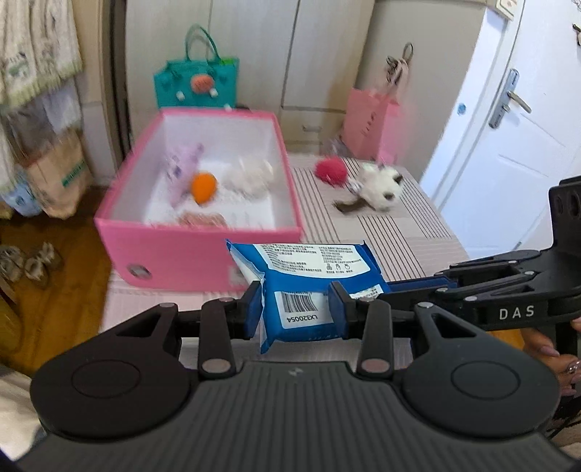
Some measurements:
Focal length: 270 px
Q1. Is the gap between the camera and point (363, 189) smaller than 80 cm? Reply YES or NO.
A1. YES

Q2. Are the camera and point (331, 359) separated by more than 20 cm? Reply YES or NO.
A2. YES

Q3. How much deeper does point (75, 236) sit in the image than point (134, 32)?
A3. 32.4 cm

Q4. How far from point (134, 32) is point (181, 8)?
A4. 20.8 cm

